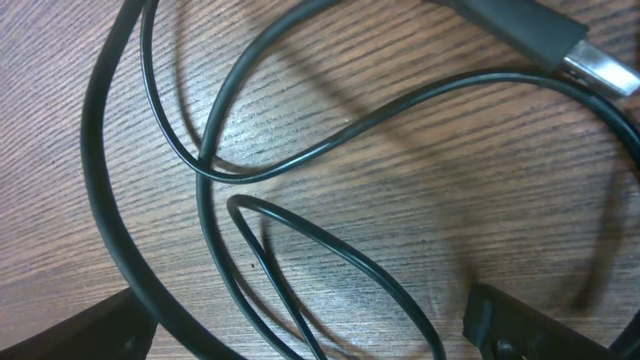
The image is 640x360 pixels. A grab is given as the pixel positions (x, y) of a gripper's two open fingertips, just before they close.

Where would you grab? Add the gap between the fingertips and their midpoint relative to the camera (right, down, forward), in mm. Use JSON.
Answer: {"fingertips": [[355, 74], [396, 160]], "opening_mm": 27, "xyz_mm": [17, -17, 92]}

